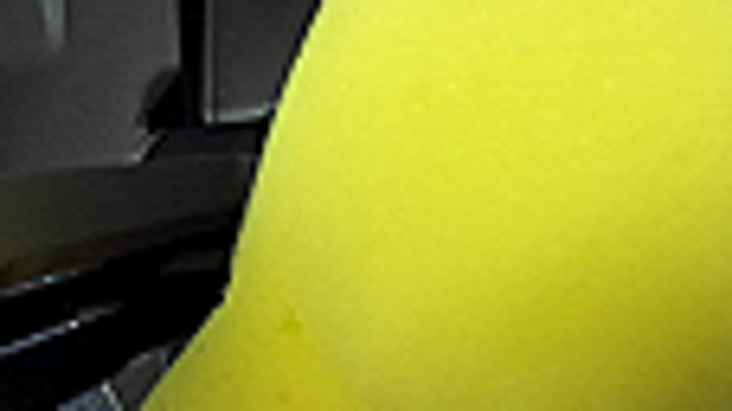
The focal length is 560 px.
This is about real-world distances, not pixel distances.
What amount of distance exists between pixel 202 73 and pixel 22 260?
1.204 feet

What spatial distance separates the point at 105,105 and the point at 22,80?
0.110m

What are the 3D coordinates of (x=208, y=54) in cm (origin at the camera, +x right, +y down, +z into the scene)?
(-13.8, -13.3, 49.5)

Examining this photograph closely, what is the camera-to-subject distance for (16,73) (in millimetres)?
539

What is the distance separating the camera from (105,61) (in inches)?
19.64

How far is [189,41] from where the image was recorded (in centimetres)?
48.2

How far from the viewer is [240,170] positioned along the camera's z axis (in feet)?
0.841

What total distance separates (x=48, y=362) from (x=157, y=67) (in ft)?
1.164

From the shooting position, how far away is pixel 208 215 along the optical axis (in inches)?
8.96

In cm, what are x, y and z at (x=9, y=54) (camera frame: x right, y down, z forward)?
(-34.3, -14.5, 53.9)

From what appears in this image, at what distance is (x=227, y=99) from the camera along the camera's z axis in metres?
0.486

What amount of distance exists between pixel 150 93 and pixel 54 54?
0.128 m

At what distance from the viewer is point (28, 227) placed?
157 mm

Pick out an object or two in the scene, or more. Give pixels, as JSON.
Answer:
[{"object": "yellow sponge", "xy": [593, 202]}]

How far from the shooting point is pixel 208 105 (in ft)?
1.601
